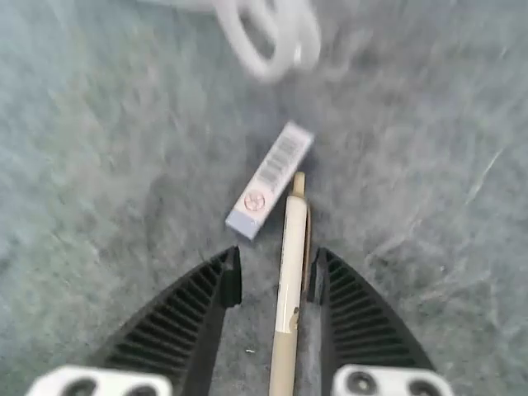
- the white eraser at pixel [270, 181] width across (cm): 1.7
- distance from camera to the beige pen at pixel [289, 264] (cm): 17.2
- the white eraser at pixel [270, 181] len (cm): 6.1
